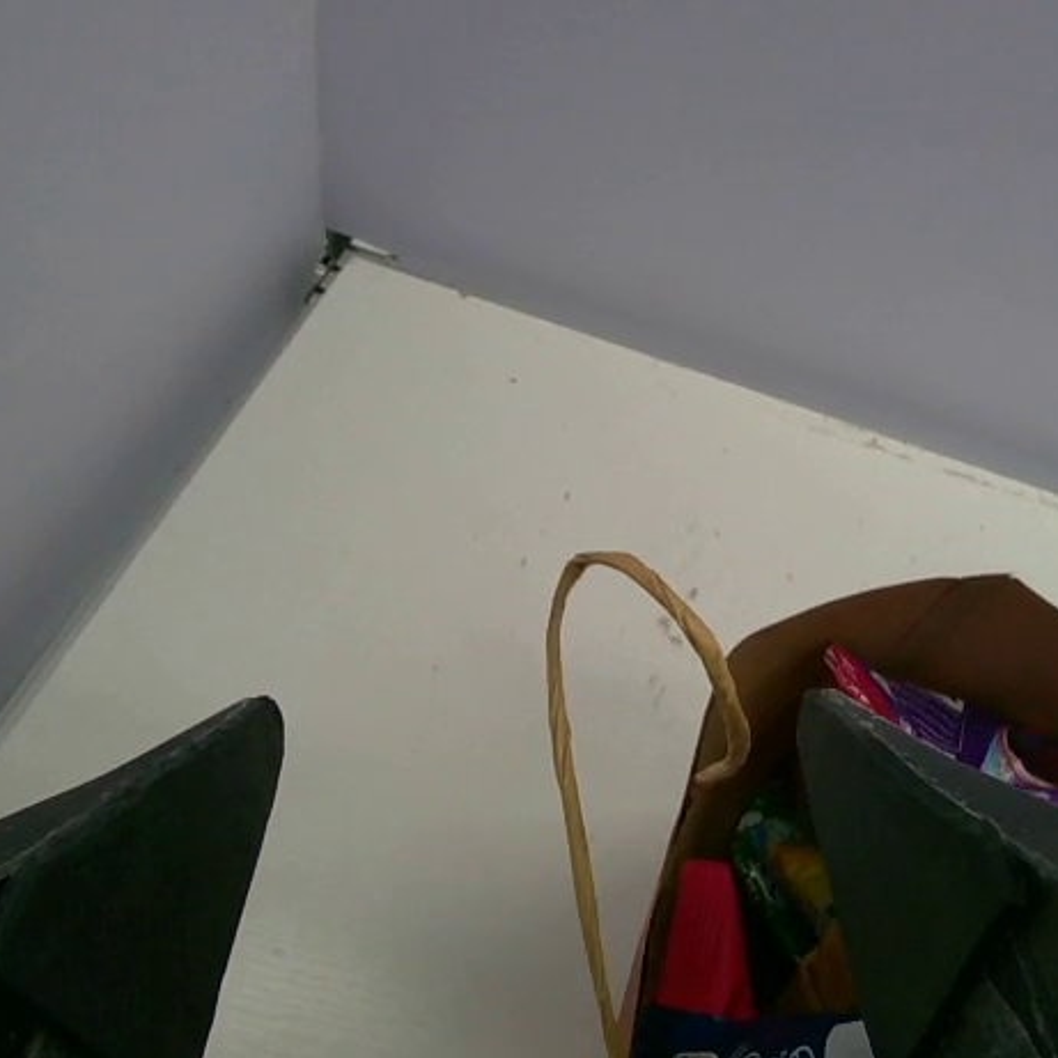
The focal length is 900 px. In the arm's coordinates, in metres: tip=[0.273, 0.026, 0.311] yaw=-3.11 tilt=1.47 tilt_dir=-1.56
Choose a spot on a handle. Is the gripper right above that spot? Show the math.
Handle: pixel (570, 783)
Going straight down, the gripper lands at: (430, 1014)
Offset right in the picture ≈ 0.062 m
Offset up in the picture ≈ 0.111 m
Picture right, in the arm's axes = (cos(yaw), sin(yaw)) = (cos(-3.11), sin(-3.11)) = (-1.000, -0.032)
Picture up, in the arm's axes = (-sin(yaw), cos(yaw)) = (0.032, -1.000)
Move = offset right × picture right + offset up × picture up = 0.062 × (-1.000, -0.032) + 0.111 × (0.032, -1.000) = (-0.058, -0.113) m
New position = tip + move = (0.273, 0.026) + (-0.058, -0.113) = (0.215, -0.087) m
Distance to move = √((-0.058)² + (-0.113)²) = 0.127 m
Lined up (within 0.02 m)? 0.127 ≥ 0.02, so no
